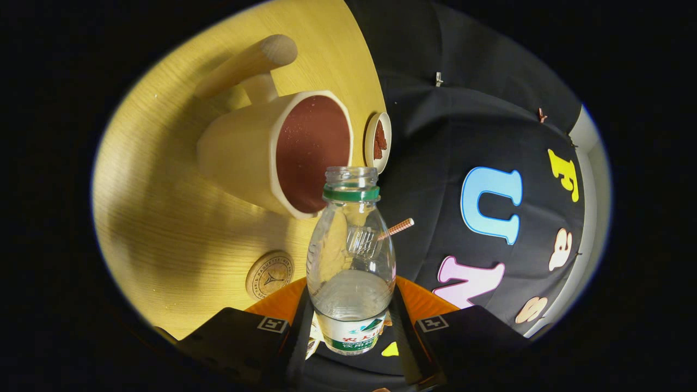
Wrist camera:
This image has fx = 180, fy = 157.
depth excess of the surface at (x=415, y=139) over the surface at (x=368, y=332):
0.587 m
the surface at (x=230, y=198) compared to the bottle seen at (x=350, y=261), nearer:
the bottle seen at (x=350, y=261)
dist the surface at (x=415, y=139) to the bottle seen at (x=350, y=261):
0.740 m
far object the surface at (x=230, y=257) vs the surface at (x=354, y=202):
the surface at (x=230, y=257)
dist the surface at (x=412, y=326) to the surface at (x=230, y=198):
0.192 m
